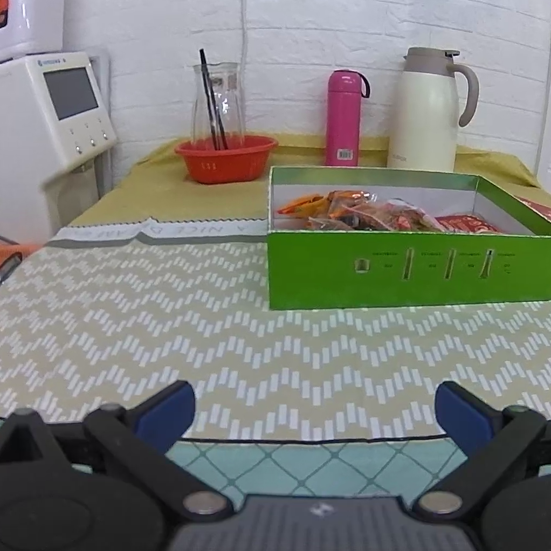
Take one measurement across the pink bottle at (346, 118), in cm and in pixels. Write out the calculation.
Actual size: about 6.4 cm
Edge pixels: (326, 117), (361, 119)
Size in pixels = sqrt((361 - 326)^2 + (119 - 117)^2) = 35 px
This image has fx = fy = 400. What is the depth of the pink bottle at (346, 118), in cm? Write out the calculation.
Depth = focal length * actual size / size in pixels = 400 * 6.4 / 35 = 73.1 cm
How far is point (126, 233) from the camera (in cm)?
45.1
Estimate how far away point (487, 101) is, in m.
0.75
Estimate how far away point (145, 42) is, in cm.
64.1
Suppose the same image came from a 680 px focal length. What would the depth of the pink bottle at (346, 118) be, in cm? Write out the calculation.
Depth = focal length * actual size / size in pixels = 680 * 6.4 / 35 = 124.3 cm
